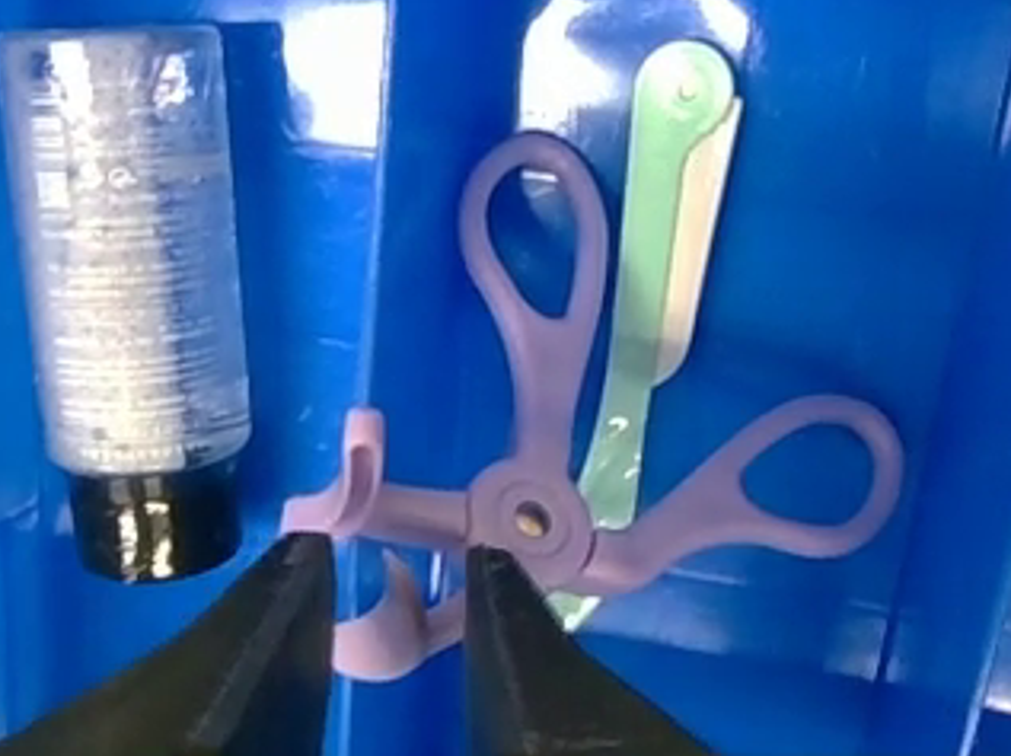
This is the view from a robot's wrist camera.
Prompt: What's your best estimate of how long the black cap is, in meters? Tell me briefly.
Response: Probably 0.027 m.

